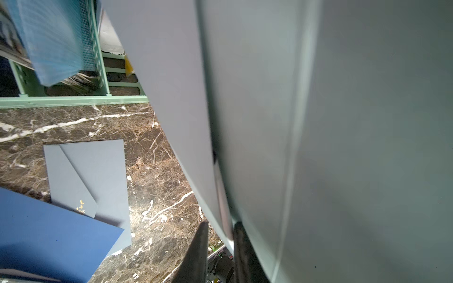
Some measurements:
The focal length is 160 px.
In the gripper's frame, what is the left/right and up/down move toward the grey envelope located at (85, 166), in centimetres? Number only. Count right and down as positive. (-24.5, 8.0)
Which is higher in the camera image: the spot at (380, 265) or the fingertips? the fingertips
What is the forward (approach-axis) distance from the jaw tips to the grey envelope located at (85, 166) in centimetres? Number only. 17.4
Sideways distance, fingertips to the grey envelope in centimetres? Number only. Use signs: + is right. -24.5
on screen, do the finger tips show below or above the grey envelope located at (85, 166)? below
